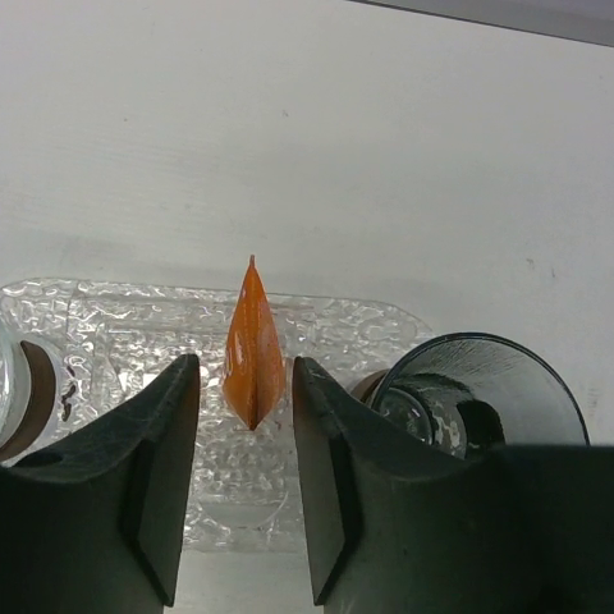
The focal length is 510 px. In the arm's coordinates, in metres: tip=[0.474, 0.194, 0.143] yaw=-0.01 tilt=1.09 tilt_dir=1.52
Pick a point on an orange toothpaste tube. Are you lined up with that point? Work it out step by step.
Orange toothpaste tube: at (255, 347)
Going straight down, the gripper lands at: (244, 368)
Error right in the image ≈ 0.002 m
Error up in the image ≈ 0.004 m
Image right, in the arm's axes = (cos(yaw), sin(yaw)) = (cos(-0.01), sin(-0.01)) = (1.000, -0.010)
Image up, in the arm's axes = (-sin(yaw), cos(yaw)) = (0.010, 1.000)
Move = error right × image right + error up × image up = 0.002 × (1.000, -0.010) + 0.004 × (0.010, 1.000) = (0.002, 0.004) m
Goal = tip + move = (0.474, 0.194) + (0.002, 0.004) = (0.476, 0.198) m
Length of the move = √(0.002² + 0.004²) = 0.004 m
Lined up (within 0.02 m)? 0.004 < 0.02, so yes
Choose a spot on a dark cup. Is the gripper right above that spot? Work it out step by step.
Dark cup: at (475, 390)
Going straight down, the gripper lands at: (244, 368)
Error right in the image ≈ 0.106 m
Error up in the image ≈ -0.002 m
Image right, in the arm's axes = (cos(yaw), sin(yaw)) = (cos(-0.01), sin(-0.01)) = (1.000, -0.010)
Image up, in the arm's axes = (-sin(yaw), cos(yaw)) = (0.010, 1.000)
Move = error right × image right + error up × image up = 0.106 × (1.000, -0.010) + (-0.002) × (0.010, 1.000) = (0.106, -0.003) m
Goal = tip + move = (0.474, 0.194) + (0.106, -0.003) = (0.580, 0.191) m
Length of the move = √(0.106² + (-0.003)²) = 0.106 m
Lined up (within 0.02 m)? 0.106 ≥ 0.02, so no
